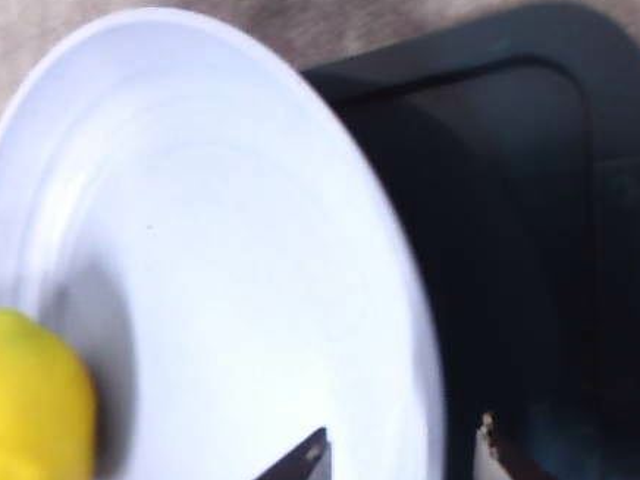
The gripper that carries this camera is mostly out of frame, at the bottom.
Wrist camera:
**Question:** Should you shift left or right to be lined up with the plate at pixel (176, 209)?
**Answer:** left

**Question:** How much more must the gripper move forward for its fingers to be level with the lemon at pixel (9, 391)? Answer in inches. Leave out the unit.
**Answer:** 2.3

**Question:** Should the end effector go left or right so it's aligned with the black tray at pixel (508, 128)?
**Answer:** right

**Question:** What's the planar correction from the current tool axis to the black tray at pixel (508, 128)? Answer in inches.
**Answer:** right: 0.8, up: 2.3

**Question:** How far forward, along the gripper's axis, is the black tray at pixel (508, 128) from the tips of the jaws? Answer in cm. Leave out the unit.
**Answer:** 4.4

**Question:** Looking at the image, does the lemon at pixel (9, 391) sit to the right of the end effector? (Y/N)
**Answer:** N.

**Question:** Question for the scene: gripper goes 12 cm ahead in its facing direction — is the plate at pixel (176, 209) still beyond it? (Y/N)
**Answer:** N.

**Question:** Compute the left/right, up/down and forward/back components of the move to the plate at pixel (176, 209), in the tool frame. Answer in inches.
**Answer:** left: 2.6, up: 1.3, forward: 3.4

